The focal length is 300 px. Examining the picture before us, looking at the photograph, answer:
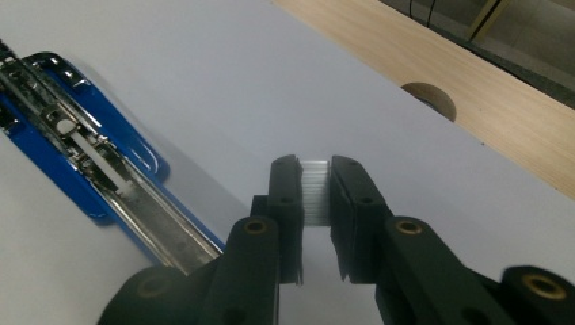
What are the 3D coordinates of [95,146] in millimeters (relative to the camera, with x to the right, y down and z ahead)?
(-97, -8, 149)

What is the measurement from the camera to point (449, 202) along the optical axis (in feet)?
0.572

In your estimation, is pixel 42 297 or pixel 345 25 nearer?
pixel 42 297

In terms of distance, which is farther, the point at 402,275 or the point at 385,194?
the point at 385,194

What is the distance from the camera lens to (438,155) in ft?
0.620

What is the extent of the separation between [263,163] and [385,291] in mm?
123

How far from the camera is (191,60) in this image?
0.725 feet

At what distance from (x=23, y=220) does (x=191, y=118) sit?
109mm

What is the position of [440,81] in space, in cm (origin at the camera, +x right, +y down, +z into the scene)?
(12.9, -6.8, 24.8)

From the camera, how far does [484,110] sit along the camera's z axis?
9.26 inches

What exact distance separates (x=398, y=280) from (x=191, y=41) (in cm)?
22.9

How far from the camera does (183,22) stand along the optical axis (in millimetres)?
240

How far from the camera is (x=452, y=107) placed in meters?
0.235

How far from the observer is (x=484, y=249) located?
162 mm

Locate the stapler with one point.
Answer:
[80, 176]

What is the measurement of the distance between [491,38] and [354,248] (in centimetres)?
151.9

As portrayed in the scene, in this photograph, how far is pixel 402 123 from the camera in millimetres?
200

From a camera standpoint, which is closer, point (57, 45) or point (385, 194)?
point (385, 194)
